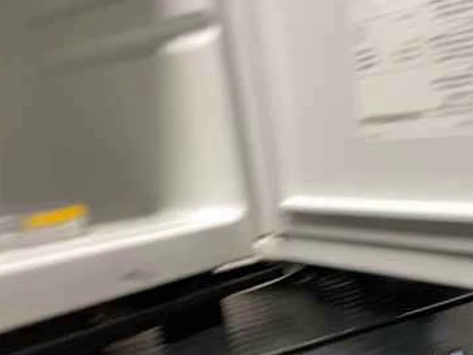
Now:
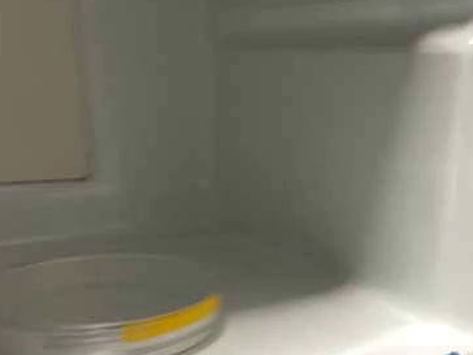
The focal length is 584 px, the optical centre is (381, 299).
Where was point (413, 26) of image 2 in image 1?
[152, 42]
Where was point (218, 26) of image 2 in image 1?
[32, 71]
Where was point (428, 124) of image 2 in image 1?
[175, 98]
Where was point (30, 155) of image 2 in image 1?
out of view
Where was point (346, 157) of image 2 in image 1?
[137, 134]
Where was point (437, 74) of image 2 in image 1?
[172, 67]
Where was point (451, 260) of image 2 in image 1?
[209, 175]
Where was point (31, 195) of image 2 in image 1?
out of view
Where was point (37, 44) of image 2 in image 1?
out of view
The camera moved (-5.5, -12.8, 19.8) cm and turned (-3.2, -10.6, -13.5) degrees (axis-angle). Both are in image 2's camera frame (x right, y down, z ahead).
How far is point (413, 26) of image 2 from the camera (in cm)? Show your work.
Match in image 1: (152, 42)
Lens distortion: small
Without the rotation = (152, 42) rotated by (3.2, 10.6, 13.5) degrees = (332, -19)
Disparity in x = 332 − 413 = -81 px
Pixels from centre = 332 − 381 = -49 px
Depth = (focal length × move right − pixels from centre × move ahead) / disparity = (584 × (-5.5) − (-49) × 19.8) / (-81) = (-3212 − (-970.2)) / (-81) = -2241.8 / (-81) = 27.7 cm
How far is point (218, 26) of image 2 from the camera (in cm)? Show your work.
Match in image 1: (32, 71)
Lens distortion: small
Without the rotation = (32, 71) rotated by (3.2, 10.6, 13.5) degrees = (219, -7)
Disparity in y = -7 − 26 = -33 px
Pixels from centre = -7 − 299 = -306 px
Depth = (focal length × move down − pixels from centre × move ahead) / disparity = (584 × (-12.8) − (-306) × 19.8) / (-33) = (-7475.2 − (-6058.8)) / (-33) = -1416.4 / (-33) = 42.9 cm
